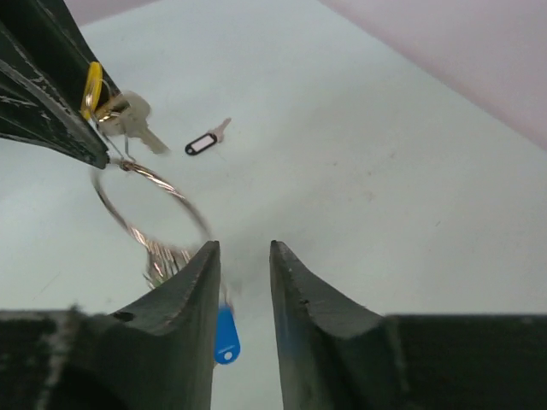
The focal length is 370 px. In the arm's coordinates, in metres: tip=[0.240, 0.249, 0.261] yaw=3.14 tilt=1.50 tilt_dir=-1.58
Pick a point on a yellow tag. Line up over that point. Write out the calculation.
Yellow tag: pixel (93, 84)
Going straight down, the gripper lands at: (237, 373)
Error right in the image ≈ -0.066 m
Error up in the image ≈ 0.061 m
Image right, in the arm's axes = (cos(yaw), sin(yaw)) = (cos(3.14), sin(3.14)) = (-1.000, 0.002)
Image up, in the arm's axes = (-sin(yaw), cos(yaw)) = (-0.002, -1.000)
Move = error right * image right + error up * image up = -0.066 * (-1.000, 0.002) + 0.061 * (-0.002, -1.000) = (0.066, -0.061) m
New position = tip + move = (0.240, 0.249) + (0.066, -0.061) = (0.306, 0.188) m
Distance to move = sqrt(0.066^2 + (-0.061)^2) = 0.090 m
Lined up to begin with (within 0.02 m)? 0.090 >= 0.02, so no
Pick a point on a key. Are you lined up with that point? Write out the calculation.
Key: pixel (124, 113)
Going straight down, the gripper lands at: (237, 373)
Error right in the image ≈ -0.055 m
Error up in the image ≈ 0.059 m
Image right, in the arm's axes = (cos(yaw), sin(yaw)) = (cos(3.14), sin(3.14)) = (-1.000, 0.002)
Image up, in the arm's axes = (-sin(yaw), cos(yaw)) = (-0.002, -1.000)
Move = error right * image right + error up * image up = -0.055 * (-1.000, 0.002) + 0.059 * (-0.002, -1.000) = (0.055, -0.059) m
New position = tip + move = (0.240, 0.249) + (0.055, -0.059) = (0.295, 0.190) m
Distance to move = sqrt(0.055^2 + (-0.059)^2) = 0.081 m
Lined up (within 0.02 m)? 0.081 >= 0.02, so no
